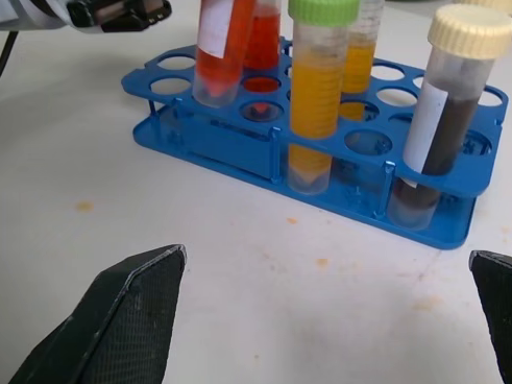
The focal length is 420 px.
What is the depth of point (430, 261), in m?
0.240
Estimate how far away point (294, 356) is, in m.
0.194
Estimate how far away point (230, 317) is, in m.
0.208
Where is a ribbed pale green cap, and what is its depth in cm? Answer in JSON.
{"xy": [311, 7], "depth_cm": 18.8}
